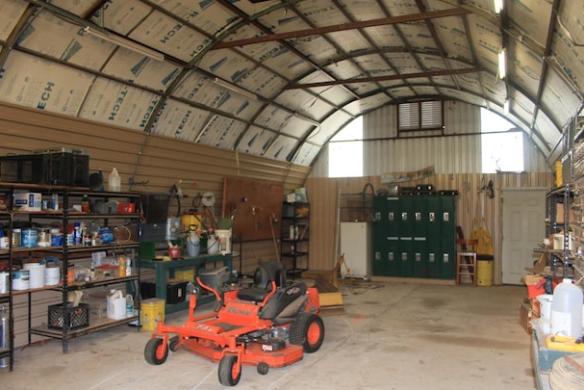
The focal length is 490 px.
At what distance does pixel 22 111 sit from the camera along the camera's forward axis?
5488mm

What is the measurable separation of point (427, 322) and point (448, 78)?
4916 millimetres

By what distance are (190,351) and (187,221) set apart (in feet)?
10.3

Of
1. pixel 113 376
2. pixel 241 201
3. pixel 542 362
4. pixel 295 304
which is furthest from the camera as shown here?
pixel 241 201

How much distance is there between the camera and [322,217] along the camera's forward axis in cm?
1210

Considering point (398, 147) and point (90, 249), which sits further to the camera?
point (398, 147)

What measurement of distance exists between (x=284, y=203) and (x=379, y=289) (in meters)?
3.00

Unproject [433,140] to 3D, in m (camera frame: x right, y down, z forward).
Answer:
(3.27, -1.27, 11.37)

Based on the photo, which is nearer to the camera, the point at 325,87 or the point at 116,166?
the point at 116,166

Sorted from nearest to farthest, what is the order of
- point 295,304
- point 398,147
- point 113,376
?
1. point 113,376
2. point 295,304
3. point 398,147

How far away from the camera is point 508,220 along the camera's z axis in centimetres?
1044

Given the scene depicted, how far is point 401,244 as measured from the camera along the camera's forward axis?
10992mm

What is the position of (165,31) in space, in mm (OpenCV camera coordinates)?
(-1621, -2089, 6315)

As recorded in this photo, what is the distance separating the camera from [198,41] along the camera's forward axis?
6819 millimetres

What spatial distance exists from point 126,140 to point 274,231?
187 inches

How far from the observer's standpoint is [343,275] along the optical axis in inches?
438

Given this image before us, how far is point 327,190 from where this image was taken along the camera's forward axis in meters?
12.1

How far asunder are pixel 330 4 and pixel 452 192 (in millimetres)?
5529

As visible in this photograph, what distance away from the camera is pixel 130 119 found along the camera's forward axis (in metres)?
6.95

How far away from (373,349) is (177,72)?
4.62m

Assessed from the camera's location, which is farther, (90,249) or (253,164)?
(253,164)

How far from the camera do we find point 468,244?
1054cm

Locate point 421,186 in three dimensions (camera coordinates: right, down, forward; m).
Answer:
(2.88, -0.19, 10.90)
